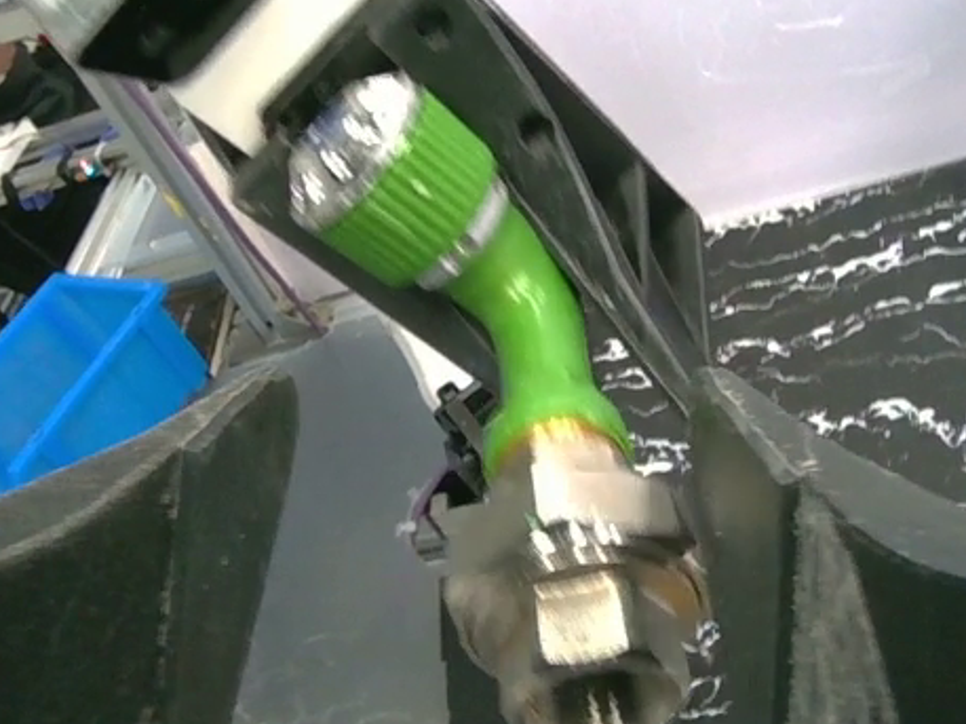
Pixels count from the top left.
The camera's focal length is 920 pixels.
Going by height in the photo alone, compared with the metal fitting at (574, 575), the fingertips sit higher.
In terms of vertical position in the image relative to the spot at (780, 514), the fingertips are further up.
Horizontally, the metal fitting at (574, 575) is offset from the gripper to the right.
